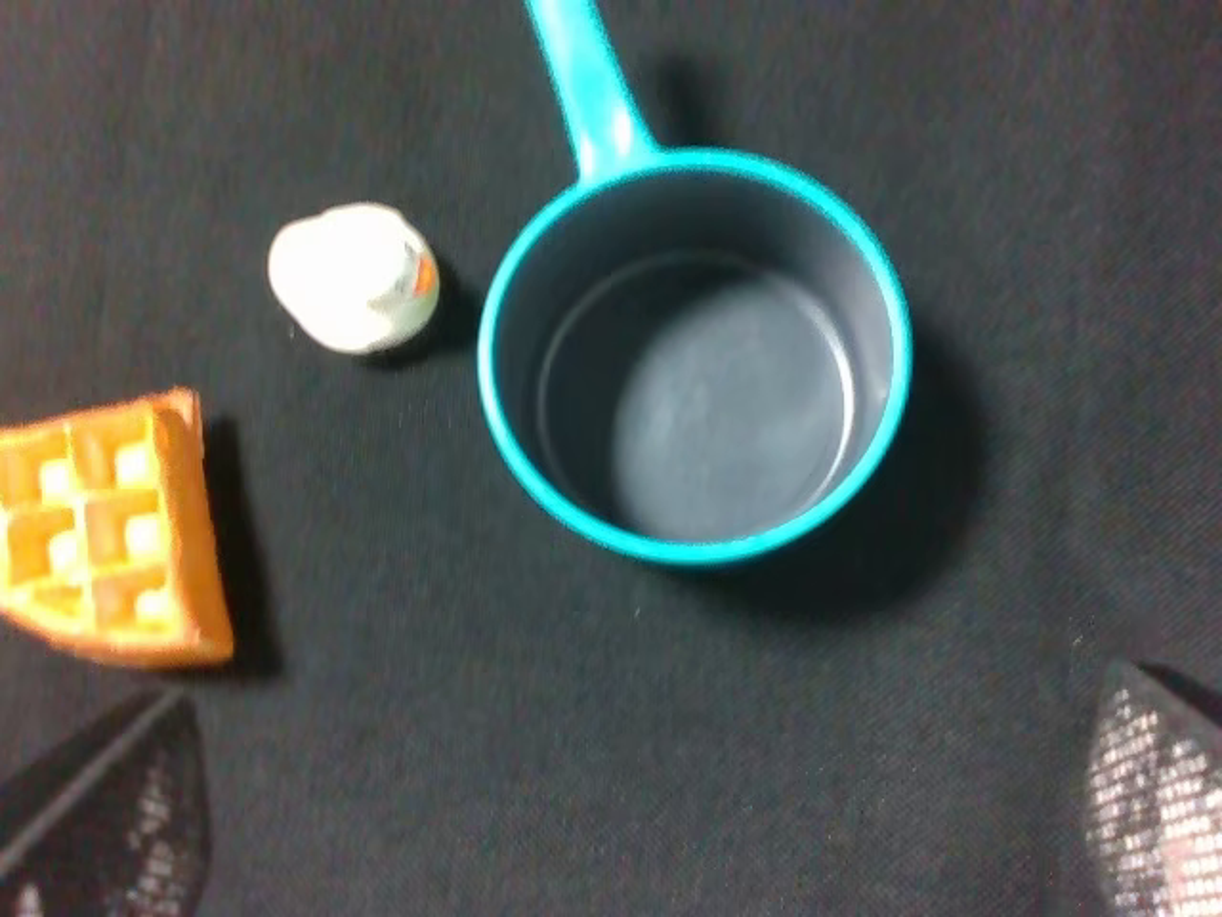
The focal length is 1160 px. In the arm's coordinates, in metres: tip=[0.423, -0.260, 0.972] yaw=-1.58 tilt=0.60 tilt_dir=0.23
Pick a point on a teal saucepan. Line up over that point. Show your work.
Teal saucepan: at (697, 365)
Spot straight below the gripper: (721, 704)
Error right in the image ≈ -0.005 m
Error up in the image ≈ 0.102 m
Image right, in the arm's axes = (cos(yaw), sin(yaw)) = (cos(-1.58), sin(-1.58)) = (-0.009, -1.000)
Image up, in the arm's axes = (-sin(yaw), cos(yaw)) = (1.000, -0.009)
Move = error right × image right + error up × image up = -0.005 × (-0.009, -1.000) + 0.102 × (1.000, -0.009) = (0.102, 0.004) m
New position = tip + move = (0.423, -0.260) + (0.102, 0.004) = (0.525, -0.256) m
Distance to move = √(0.102² + 0.004²) = 0.102 m
Lined up before moving (within 0.02 m)? 0.102 ≥ 0.02, so no
